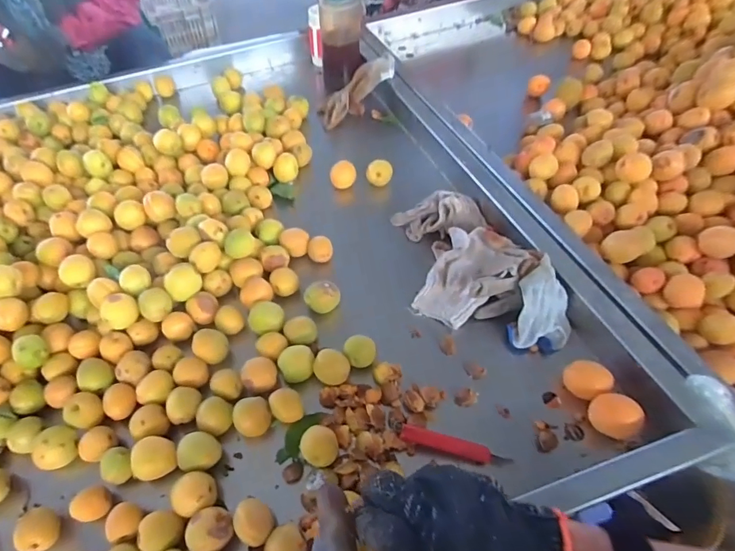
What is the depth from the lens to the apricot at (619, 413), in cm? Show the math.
Edge pixels: (587, 416), (645, 416)
Physical size parallel to the image plane: about 6.1 cm
Size in pixels = 645 - 587 = 58 px
Focal length: about 420 px
Depth = focal length * physical size / size in pixels = 420 * 6.1 / 58 = 44.2 cm
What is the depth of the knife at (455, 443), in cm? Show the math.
Edge pixels: (399, 431), (511, 462)
Physical size parallel to the image plane: about 12.2 cm
Size in pixels = sqrt((511 - 399)^2 + (462 - 431)^2) = 116 px
Depth = focal length * physical size / size in pixels = 420 * 12.2 / 116 = 44.2 cm
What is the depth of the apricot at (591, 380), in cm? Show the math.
Edge pixels: (562, 380), (614, 380)
Physical size parallel to the image plane: about 5.9 cm
Size in pixels = 614 - 562 = 52 px
Depth = focal length * physical size / size in pixels = 420 * 5.9 / 52 = 47.7 cm
